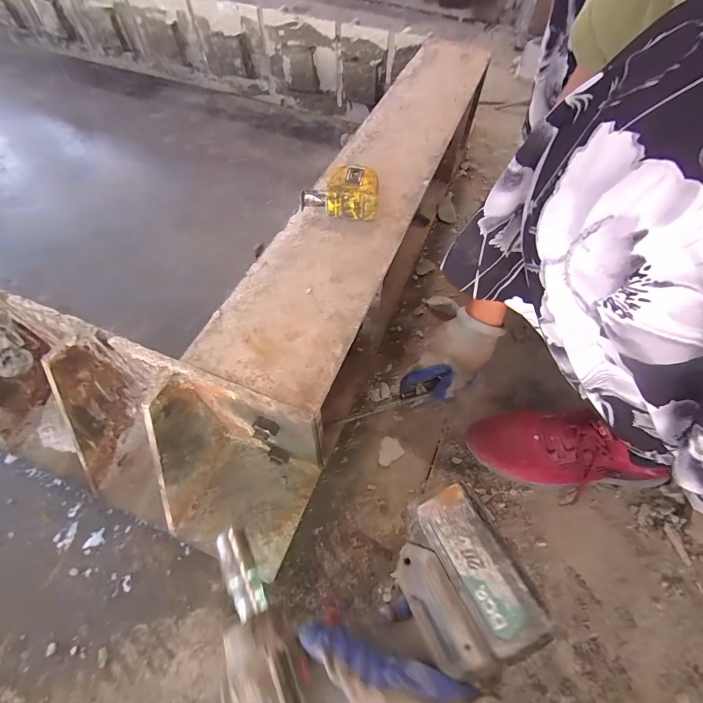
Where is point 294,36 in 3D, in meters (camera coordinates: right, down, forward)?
(-0.135, -0.745, 0.827)

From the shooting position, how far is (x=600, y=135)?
126 mm

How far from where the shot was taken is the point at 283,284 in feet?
1.26

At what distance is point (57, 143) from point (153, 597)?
3.367 feet

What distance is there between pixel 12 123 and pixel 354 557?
1.27 meters

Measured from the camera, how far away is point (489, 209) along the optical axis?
7.62 inches

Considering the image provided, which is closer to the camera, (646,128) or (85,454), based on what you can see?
(646,128)

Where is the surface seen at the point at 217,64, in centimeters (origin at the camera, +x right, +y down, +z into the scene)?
(-36.2, -77.5, 94.3)

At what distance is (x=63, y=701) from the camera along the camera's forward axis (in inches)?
13.68

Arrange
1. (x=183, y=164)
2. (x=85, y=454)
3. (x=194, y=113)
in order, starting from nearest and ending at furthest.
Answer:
(x=85, y=454) < (x=183, y=164) < (x=194, y=113)

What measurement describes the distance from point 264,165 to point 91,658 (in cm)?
90.9

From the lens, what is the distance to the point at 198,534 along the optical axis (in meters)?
0.42

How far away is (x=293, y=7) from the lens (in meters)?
1.31

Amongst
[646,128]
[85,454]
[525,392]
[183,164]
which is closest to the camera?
[646,128]

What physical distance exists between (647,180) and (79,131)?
3.911 feet

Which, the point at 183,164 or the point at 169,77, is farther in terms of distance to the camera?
the point at 169,77

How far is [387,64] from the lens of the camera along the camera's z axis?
0.80m

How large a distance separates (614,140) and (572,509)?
475 mm

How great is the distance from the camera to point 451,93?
0.63 m

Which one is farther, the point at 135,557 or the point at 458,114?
the point at 458,114

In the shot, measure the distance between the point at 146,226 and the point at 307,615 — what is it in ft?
2.42

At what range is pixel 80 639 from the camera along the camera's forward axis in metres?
0.37

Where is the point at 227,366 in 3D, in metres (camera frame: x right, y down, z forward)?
(-0.116, 0.014, 0.328)
